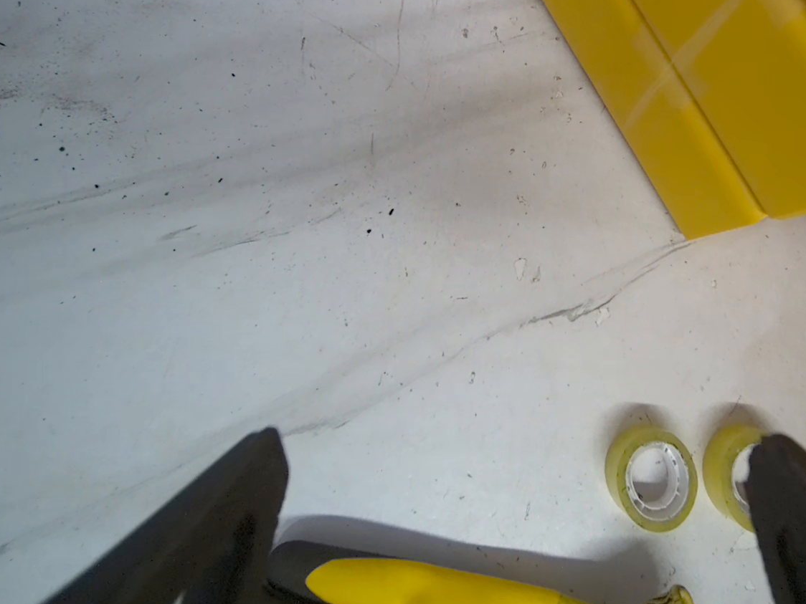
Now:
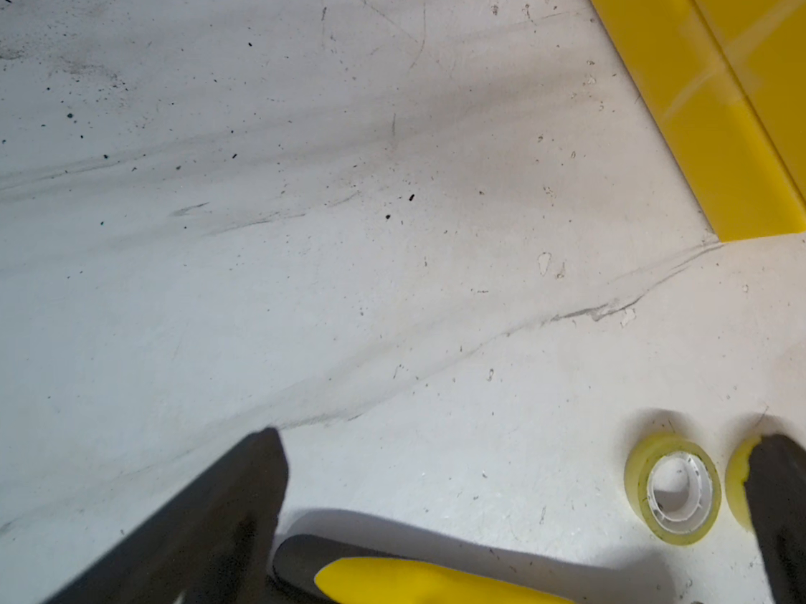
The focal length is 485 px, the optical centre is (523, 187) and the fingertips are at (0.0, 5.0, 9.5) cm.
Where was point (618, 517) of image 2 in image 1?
[600, 509]
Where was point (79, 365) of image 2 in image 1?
[74, 386]
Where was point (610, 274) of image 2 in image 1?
[584, 276]
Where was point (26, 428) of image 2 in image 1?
[22, 451]
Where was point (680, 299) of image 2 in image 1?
[652, 297]
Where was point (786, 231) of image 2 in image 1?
[741, 224]
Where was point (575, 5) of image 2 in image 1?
[540, 25]
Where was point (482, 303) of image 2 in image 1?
[462, 309]
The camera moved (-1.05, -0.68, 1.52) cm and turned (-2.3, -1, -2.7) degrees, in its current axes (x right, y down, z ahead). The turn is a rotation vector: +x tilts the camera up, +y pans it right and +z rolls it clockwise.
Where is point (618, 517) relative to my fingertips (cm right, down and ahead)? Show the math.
Match in image 1: (600, 509)
Lens distortion: small
With the camera's turn undone = (600, 509) rotated by (2.3, 1, 2.7) degrees = (592, 486)
Parallax in y = 486 - 517 = -31 px
Pixels from centre = 486 - 187 = 299 px
Depth = (focal length * move down - pixels from centre * move ahead) / parallax = (485 * (-0.68) - 299 * 1.52) / (-31) = (-329.8 - 454.48) / (-31) = -784.28 / (-31) = 25.3 cm
Right of the camera ~ 5.0 cm
Down from the camera ~ 16.2 cm
Offset = (right, down, depth) - fingertips = (5.0, 16.2, 25.3) - (0.0, 5.0, 9.5) = (5.0, 11.2, 15.8) cm
Between the fingers? no
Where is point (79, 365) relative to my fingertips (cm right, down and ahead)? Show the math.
Match in image 1: (74, 386)
Lens distortion: small
With the camera's turn undone = (74, 386) rotated by (2.3, 1, 2.7) degrees = (88, 340)
Parallax in y = 340 - 365 = -25 px
Pixels from centre = 340 - 187 = 153 px
Depth = (focal length * move down - pixels from centre * move ahead) / parallax = (485 * (-0.68) - 153 * 1.52) / (-25) = (-329.8 - 232.56) / (-25) = -562.36 / (-25) = 22.5 cm
Right of the camera ~ -20.6 cm
Down from the camera ~ 7.7 cm
Offset = (right, down, depth) - fingertips = (-20.6, 7.7, 22.5) - (0.0, 5.0, 9.5) = (-20.6, 2.7, 13.0) cm
Between the fingers? no
